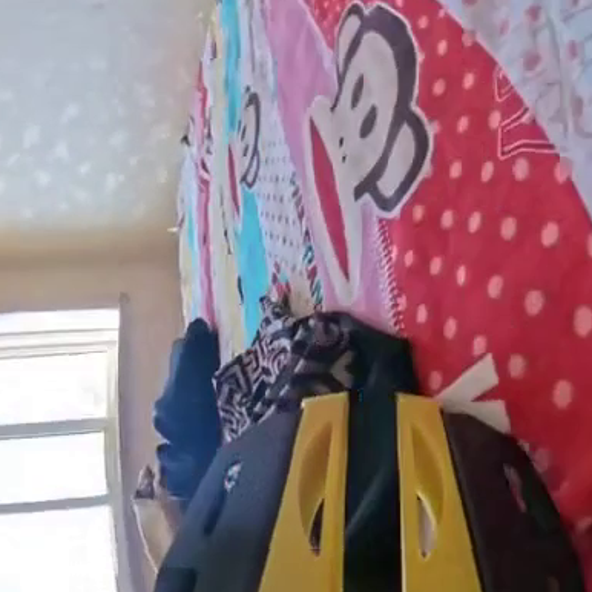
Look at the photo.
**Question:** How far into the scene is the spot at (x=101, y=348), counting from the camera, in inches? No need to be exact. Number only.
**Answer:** 82

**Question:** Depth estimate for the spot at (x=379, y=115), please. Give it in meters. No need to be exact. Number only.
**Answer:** 0.25

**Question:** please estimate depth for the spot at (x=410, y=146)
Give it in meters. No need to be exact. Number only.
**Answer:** 0.21

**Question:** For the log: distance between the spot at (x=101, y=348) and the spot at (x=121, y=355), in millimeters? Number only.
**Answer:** 283

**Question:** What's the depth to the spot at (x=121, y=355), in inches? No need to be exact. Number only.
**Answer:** 74

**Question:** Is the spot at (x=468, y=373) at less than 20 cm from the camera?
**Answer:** Yes.

